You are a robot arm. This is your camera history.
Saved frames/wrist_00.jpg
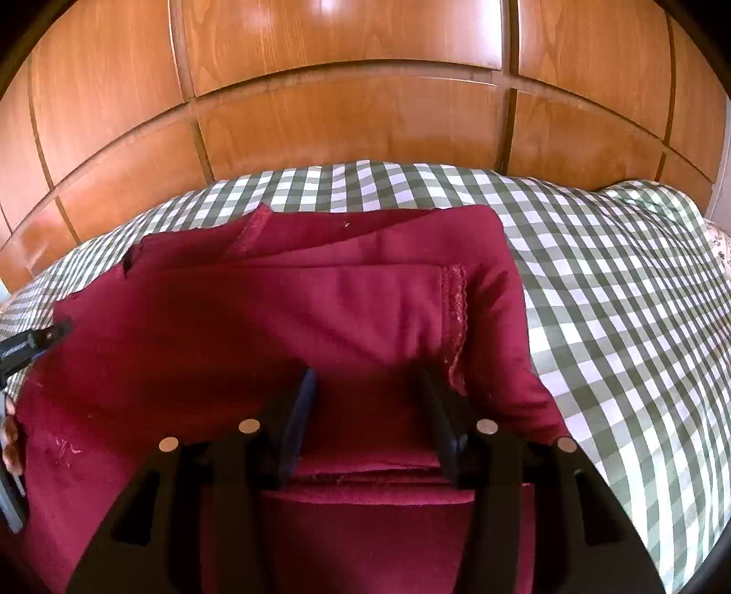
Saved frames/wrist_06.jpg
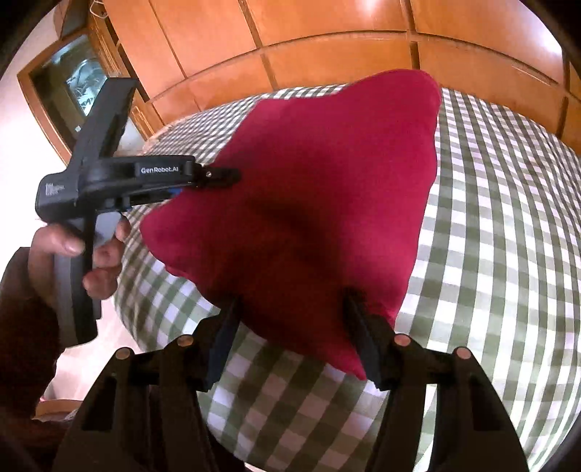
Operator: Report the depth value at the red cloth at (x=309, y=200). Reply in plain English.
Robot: 14.0 centimeters or so.
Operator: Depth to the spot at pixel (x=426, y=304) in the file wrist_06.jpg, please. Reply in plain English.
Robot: Roughly 13.0 centimeters from the viewpoint.
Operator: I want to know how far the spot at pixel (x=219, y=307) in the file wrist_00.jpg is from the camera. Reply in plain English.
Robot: Depth: 13.1 centimeters.
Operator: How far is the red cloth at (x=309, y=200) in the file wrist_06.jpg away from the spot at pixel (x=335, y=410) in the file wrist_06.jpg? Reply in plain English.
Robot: Somewhere around 13.8 centimeters.
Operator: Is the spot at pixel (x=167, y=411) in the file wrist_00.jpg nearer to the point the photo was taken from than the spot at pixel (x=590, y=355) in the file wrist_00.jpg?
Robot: Yes
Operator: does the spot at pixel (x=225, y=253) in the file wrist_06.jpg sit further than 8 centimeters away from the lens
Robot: Yes
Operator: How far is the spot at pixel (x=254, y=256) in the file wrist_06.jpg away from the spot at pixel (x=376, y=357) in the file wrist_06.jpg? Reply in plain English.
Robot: Approximately 9.7 centimeters.
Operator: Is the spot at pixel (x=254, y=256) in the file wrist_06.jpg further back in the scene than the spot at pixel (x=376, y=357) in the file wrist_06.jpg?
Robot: Yes
